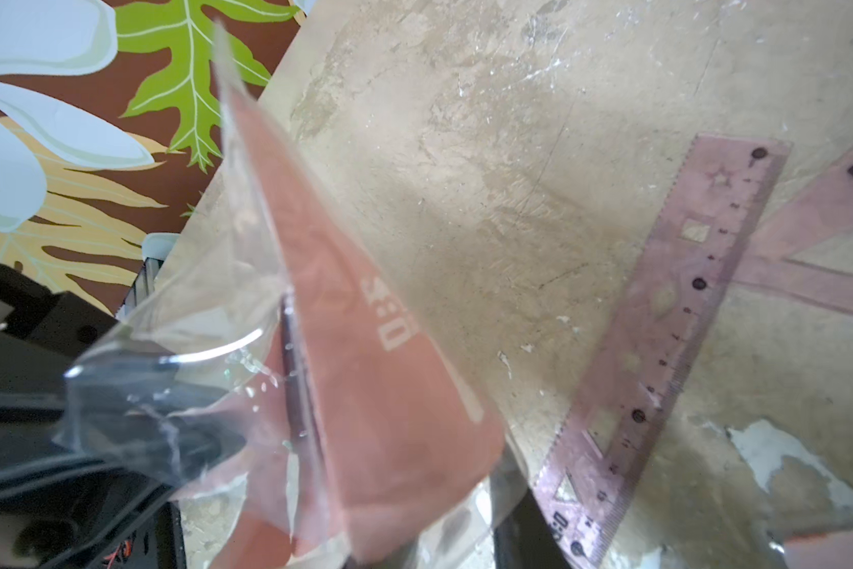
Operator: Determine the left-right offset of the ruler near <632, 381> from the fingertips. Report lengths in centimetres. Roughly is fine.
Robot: Close to 7 cm to the right.
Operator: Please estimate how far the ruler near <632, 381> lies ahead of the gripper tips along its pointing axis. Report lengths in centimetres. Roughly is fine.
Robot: About 4 cm, forward only.
